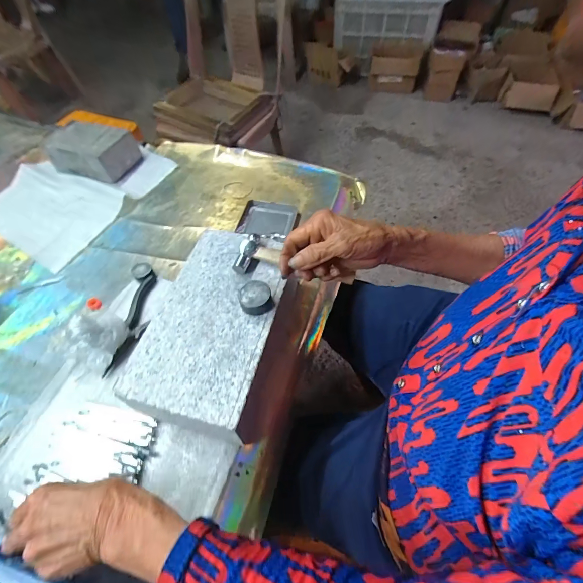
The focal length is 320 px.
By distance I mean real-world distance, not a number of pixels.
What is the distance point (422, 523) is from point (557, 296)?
25.9 centimetres

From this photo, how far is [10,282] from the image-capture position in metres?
0.526

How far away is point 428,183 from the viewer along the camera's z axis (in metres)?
1.435

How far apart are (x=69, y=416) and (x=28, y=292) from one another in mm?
251

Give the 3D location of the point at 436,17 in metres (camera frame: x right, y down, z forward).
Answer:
(0.787, -1.485, 1.713)

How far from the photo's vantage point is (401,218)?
132.0 cm

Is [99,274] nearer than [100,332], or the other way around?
[100,332]

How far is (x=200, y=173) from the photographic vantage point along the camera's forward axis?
0.676 metres

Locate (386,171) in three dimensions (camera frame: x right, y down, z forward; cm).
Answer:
(45.0, -56.9, 149.8)

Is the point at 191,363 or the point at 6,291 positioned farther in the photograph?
the point at 6,291

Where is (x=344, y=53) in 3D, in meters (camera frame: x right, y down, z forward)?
(0.322, -1.459, 1.934)

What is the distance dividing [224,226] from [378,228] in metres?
0.346

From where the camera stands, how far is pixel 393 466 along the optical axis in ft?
1.149

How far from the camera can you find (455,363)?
281 mm

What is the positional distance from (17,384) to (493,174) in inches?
69.95

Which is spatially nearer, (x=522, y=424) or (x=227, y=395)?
(x=522, y=424)

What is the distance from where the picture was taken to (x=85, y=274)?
0.532m

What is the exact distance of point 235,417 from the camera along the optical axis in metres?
0.310

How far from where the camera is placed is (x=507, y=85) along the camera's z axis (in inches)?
68.59

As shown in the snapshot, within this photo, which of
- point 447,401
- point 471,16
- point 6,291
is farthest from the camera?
point 471,16

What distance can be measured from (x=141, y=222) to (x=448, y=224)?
1184 mm

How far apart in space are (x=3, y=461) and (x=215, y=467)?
25.6 cm

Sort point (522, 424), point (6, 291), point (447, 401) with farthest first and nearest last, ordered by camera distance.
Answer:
1. point (6, 291)
2. point (447, 401)
3. point (522, 424)
